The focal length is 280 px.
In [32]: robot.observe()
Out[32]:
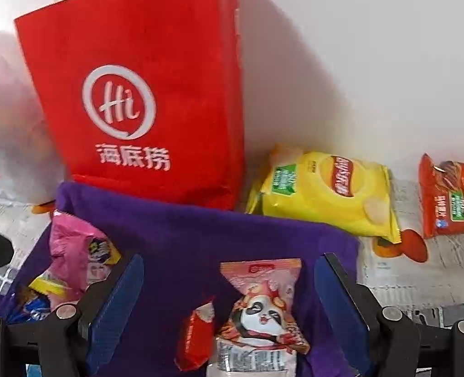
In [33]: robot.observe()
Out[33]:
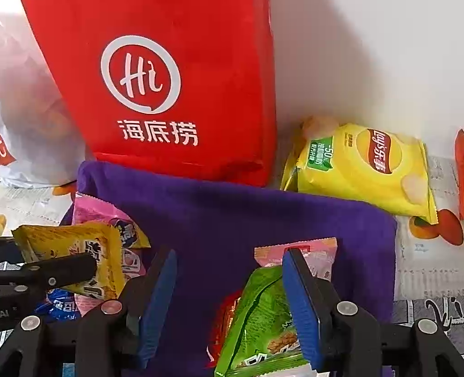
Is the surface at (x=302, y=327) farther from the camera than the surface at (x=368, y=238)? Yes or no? no
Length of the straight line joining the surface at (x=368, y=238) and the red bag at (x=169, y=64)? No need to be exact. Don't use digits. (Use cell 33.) two hundred thirty-seven millimetres
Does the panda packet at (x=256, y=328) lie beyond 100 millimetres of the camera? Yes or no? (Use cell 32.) yes
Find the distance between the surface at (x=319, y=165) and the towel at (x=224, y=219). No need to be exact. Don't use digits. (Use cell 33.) one hundred fifteen millimetres
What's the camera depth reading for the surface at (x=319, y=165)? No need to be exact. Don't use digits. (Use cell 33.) two hundred eighty-six millimetres
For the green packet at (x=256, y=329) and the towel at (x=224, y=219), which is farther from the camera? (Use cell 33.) the towel
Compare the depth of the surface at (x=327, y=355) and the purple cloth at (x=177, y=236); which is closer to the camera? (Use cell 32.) the surface at (x=327, y=355)
